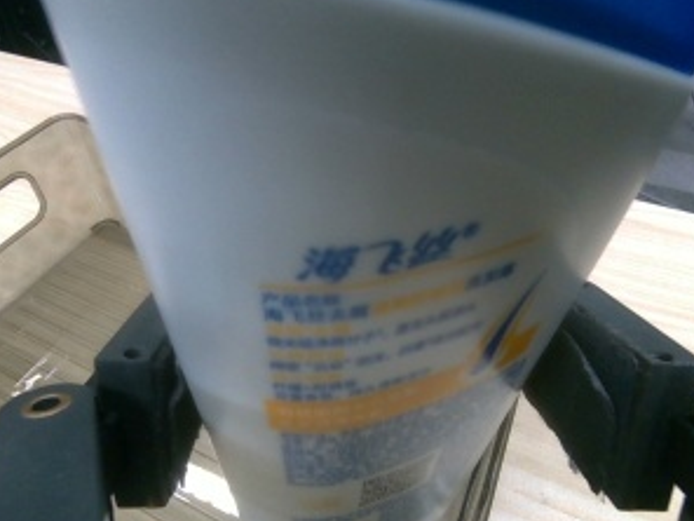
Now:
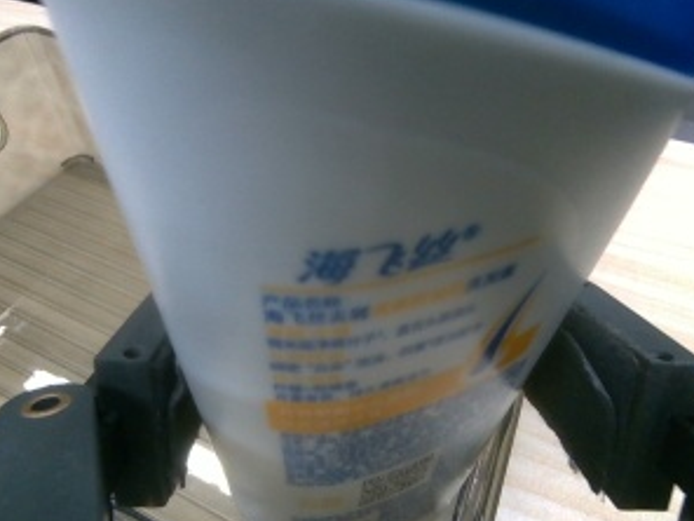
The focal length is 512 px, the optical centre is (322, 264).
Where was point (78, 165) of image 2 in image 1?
[105, 228]
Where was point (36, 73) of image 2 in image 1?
[73, 153]
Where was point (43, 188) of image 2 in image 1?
[74, 251]
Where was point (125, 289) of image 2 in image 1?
hidden
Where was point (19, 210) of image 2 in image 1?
[54, 272]
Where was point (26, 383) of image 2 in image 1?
hidden
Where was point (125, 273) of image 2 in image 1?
hidden
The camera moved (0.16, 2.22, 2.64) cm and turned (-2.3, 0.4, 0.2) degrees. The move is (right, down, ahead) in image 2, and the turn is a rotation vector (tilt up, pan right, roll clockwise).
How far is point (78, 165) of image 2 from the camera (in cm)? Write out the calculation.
Match in image 1: (105, 228)
Lens distortion: small
With the camera's turn undone = (105, 228) rotated by (2.3, -0.4, -0.2) degrees = (100, 208)
Disparity in y = 208 - 165 = 43 px
Pixels from centre = 208 - 264 = -56 px
Depth = (focal length · move down - pixels from centre · move ahead) / disparity = (512 · 2.22 - (-56) · 2.64) / 43 = (1136.64 - (-147.84)) / 43 = 1284.48 / 43 = 29.9 cm
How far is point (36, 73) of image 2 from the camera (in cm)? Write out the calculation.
Match in image 1: (73, 153)
Lens distortion: small
With the camera's turn undone = (73, 153) rotated by (2.3, -0.4, -0.2) degrees = (66, 132)
Disparity in y = 132 - 73 = 59 px
Pixels from centre = 132 - 264 = -132 px
Depth = (focal length · move down - pixels from centre · move ahead) / disparity = (512 · 2.22 - (-132) · 2.64) / 59 = (1136.64 - (-348.48)) / 59 = 1485.12 / 59 = 25.2 cm
